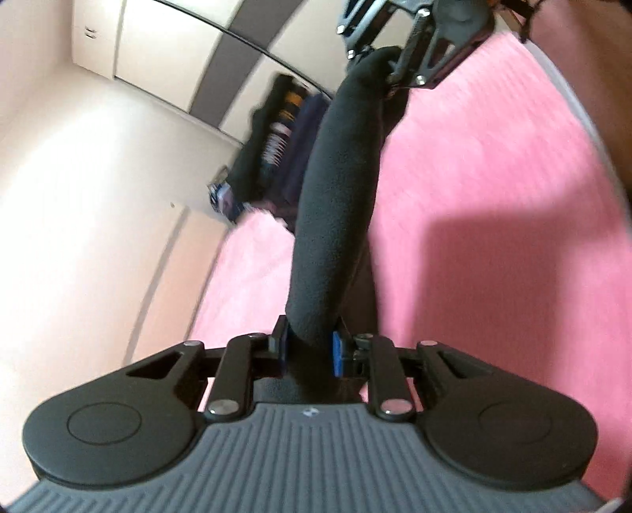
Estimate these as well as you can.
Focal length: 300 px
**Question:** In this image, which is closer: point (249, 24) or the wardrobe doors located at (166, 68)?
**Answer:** point (249, 24)

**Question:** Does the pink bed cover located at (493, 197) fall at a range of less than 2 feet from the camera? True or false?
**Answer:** true

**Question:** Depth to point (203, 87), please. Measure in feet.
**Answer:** 5.7 feet

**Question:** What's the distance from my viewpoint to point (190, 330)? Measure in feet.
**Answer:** 5.6 feet

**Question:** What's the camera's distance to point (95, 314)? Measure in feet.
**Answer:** 4.6 feet

